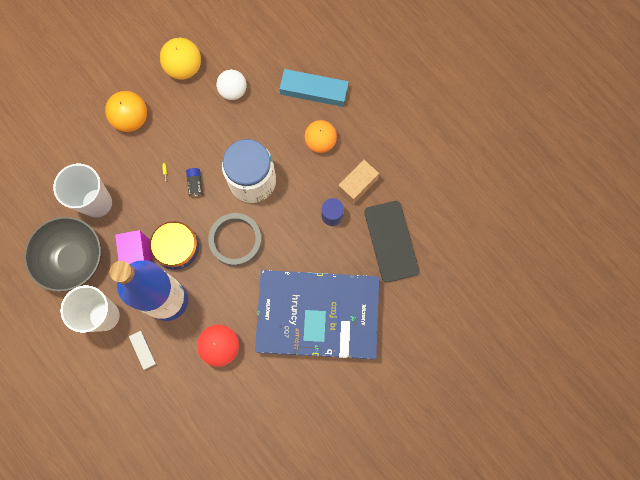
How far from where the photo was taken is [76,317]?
117.7 cm

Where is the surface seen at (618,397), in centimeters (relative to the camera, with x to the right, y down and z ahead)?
(52.6, 27.8, 120.7)

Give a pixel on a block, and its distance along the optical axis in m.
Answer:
(314,87), 1.308 m

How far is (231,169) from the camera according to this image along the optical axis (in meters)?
1.180

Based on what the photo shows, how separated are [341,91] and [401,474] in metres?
0.706

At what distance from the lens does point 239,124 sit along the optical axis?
51.91 inches

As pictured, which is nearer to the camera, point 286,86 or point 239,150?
point 239,150

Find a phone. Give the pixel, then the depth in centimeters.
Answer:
[391, 241], 126.0 centimeters

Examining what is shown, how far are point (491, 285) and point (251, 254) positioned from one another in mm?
441

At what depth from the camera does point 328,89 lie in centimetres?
130.7

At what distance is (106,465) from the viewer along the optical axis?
3.876ft

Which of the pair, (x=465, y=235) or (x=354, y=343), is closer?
(x=354, y=343)

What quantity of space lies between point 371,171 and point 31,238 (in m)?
0.622

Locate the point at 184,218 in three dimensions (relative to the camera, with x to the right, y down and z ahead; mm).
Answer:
(-253, -40, 1278)

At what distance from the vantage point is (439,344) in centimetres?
122.7

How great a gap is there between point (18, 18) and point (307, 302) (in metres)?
0.818

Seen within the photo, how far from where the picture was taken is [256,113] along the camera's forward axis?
132.3 centimetres

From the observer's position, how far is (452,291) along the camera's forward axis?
1248 mm

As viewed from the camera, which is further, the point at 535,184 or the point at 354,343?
the point at 535,184
